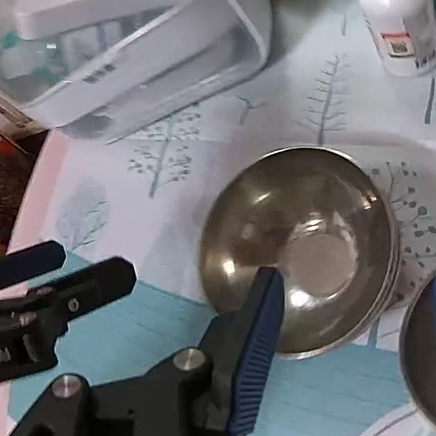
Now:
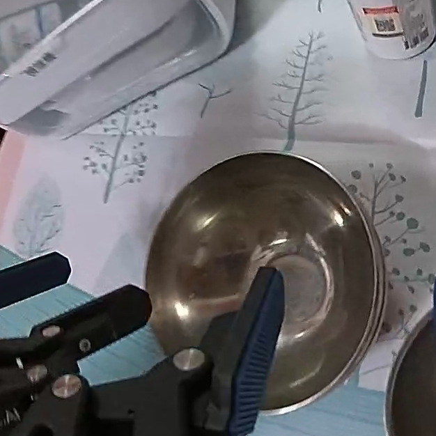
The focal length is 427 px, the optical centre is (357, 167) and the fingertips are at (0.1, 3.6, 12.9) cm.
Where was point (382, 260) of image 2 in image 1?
[398, 240]
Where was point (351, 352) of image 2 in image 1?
[366, 310]
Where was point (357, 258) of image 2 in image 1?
[379, 233]
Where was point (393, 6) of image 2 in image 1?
[406, 32]
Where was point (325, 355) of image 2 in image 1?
[344, 315]
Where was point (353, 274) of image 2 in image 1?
[375, 247]
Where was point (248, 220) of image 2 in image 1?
[289, 202]
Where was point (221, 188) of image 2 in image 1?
[266, 176]
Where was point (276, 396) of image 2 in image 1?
[301, 343]
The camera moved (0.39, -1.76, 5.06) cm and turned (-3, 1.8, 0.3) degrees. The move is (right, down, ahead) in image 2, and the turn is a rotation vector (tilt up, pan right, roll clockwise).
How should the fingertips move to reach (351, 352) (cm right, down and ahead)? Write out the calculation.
In image 1: (366, 310)
Lens distortion: too large to triangulate
Estimated depth ≈ 16.1 cm
Right of the camera ≈ -0.3 cm
Down from the camera ≈ 7.5 cm
From the fingertips = (right, down, depth) − fingertips = (-0.3, 7.5, 16.1) − (0.1, 3.6, 12.9) = (-0.4, 3.9, 3.2) cm
Is that point where the fingertips would close? no
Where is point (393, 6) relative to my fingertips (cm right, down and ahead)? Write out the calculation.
In image 1: (406, 32)
Lens distortion: too large to triangulate
Estimated depth ≈ 22.3 cm
Right of the camera ≈ 2.0 cm
Down from the camera ≈ -8.9 cm
From the fingertips = (right, down, depth) − fingertips = (2.0, -8.9, 22.3) − (0.1, 3.6, 12.9) = (1.9, -12.5, 9.4) cm
Is that point where the fingertips would close? no
